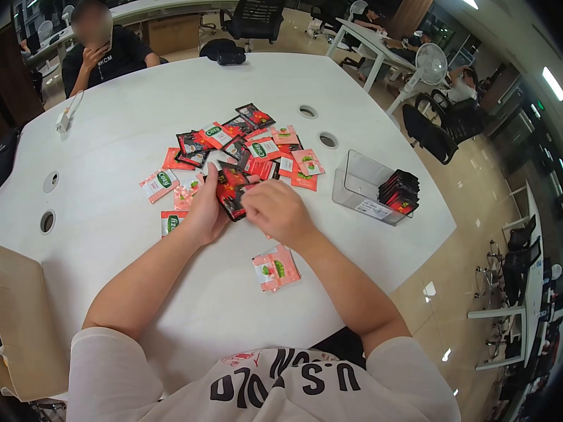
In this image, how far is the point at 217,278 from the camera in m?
0.36

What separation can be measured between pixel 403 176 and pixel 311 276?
32.1cm

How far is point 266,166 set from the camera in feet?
1.57

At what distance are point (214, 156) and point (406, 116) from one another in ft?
5.36

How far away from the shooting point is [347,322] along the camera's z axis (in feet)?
1.19

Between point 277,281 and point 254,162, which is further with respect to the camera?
point 254,162

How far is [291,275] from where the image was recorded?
0.39 m

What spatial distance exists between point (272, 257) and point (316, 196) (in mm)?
182

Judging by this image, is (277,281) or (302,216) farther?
(277,281)

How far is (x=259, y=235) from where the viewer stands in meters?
0.41

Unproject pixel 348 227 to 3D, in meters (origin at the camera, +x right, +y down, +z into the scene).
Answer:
(0.153, 0.038, 0.477)

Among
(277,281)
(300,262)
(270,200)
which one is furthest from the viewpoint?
(300,262)

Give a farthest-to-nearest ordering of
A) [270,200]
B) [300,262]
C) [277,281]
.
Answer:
[300,262]
[277,281]
[270,200]

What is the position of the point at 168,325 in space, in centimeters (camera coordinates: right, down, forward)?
(-19.2, 19.9, 29.8)

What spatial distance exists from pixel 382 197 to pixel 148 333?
1.960ft

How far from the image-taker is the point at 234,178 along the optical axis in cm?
37.8

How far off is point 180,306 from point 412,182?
0.57m

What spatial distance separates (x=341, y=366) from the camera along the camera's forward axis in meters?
0.27

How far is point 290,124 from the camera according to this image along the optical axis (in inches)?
22.37

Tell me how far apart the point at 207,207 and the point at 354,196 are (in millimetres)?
339

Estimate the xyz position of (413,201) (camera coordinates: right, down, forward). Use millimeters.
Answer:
(317, -23, 447)

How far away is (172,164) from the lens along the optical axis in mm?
425
